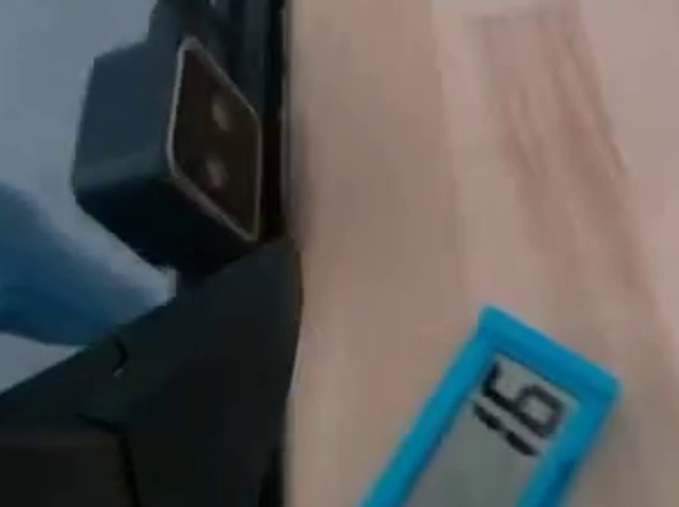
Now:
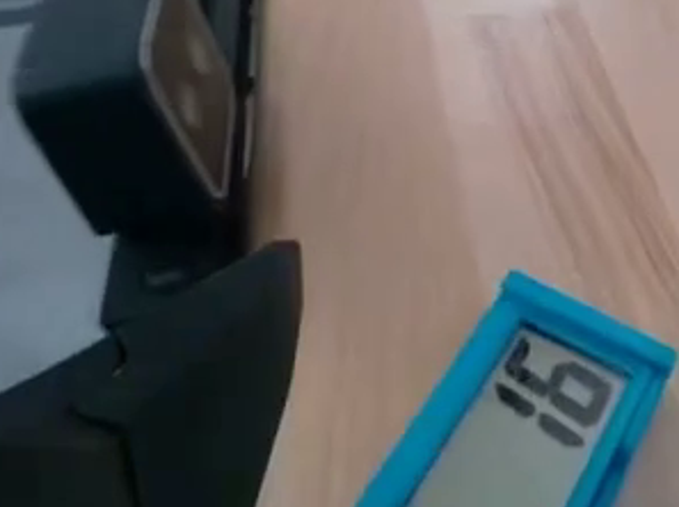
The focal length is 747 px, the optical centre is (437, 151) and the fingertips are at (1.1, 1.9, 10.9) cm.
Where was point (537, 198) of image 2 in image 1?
[525, 210]
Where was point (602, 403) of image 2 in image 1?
[557, 420]
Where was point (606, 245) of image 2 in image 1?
[584, 261]
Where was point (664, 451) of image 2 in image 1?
[614, 454]
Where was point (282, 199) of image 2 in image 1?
[307, 209]
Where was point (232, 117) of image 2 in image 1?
[259, 151]
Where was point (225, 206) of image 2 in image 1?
[257, 237]
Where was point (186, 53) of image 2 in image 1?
[211, 117]
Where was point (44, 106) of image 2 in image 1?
[92, 193]
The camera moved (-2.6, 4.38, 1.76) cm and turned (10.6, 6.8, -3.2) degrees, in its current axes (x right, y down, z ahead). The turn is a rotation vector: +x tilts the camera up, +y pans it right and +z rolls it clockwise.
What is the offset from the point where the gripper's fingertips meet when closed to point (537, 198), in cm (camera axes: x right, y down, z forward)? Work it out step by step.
Match in image 1: (525, 210)
Lens distortion: small
Corrected for the turn = (525, 210) rotated by (-10.6, -6.8, 3.2) degrees = (430, 354)
Shift in y = 354 - 198 = 156 px
Pixels from centre = 354 - 151 = 203 px
Depth = (focal length * move down - pixels from centre * move ahead) / shift = (747 * 4.38 - 203 * 1.76) / 156 = (3271.86 - 357.28) / 156 = 2914.58 / 156 = 18.7 cm
Right of the camera = (x - centre x) * depth / focal length = (537 - 437) * 18.7 / 747 = 2.5 cm
Down from the camera = (y - centre y) * depth / focal length = (198 - 151) * 18.7 / 747 = 1.2 cm
Offset = (right, down, depth) - fingertips = (2.5, 1.2, 18.7) - (1.1, 1.9, 10.9) = (1.4, -0.7, 7.8) cm
Between the fingers? no
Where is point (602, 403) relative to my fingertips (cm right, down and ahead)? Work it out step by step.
Match in image 1: (557, 420)
Lens distortion: small
Corrected for the turn = (557, 420) rotated by (-10.6, -6.8, 3.2) degrees = (453, 590)
Shift in y = 590 - 403 = 187 px
Pixels from centre = 590 - 151 = 439 px
Depth = (focal length * move down - pixels from centre * move ahead) / shift = (747 * 4.38 - 439 * 1.76) / 187 = (3271.86 - 772.64) / 187 = 2499.22 / 187 = 13.4 cm
Right of the camera = (x - centre x) * depth / focal length = (602 - 437) * 13.4 / 747 = 3.0 cm
Down from the camera = (y - centre y) * depth / focal length = (403 - 151) * 13.4 / 747 = 4.5 cm
Offset = (right, down, depth) - fingertips = (3.0, 4.5, 13.4) - (1.1, 1.9, 10.9) = (1.9, 2.6, 2.5) cm
Between the fingers? no
